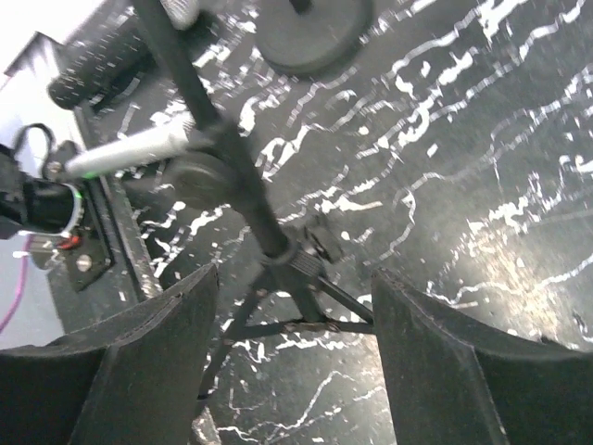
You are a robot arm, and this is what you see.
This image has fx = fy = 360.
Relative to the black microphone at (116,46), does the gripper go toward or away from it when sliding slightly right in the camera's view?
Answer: Away from.
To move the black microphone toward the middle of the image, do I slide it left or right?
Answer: Right.
